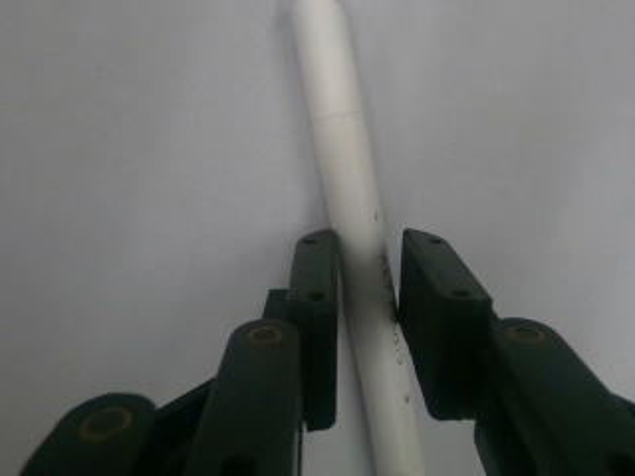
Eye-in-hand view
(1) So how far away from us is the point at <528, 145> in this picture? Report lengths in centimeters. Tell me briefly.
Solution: Roughly 11.9 centimeters.
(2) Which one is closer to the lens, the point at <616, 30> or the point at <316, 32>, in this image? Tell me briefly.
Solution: The point at <316, 32>, I think.
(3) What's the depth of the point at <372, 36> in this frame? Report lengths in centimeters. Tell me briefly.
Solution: Maybe 10.8 centimeters.
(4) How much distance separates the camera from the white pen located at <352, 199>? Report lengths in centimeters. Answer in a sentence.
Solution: The depth is 10.2 centimeters.
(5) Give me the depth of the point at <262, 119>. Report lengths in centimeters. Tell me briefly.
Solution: 10.8 centimeters, roughly.
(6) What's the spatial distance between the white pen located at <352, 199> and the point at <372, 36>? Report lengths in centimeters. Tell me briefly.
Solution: roughly 4.2 centimeters
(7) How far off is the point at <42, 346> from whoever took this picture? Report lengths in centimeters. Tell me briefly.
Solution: Somewhere near 10.8 centimeters.
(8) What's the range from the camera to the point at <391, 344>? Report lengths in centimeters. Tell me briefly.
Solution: Roughly 9.8 centimeters.
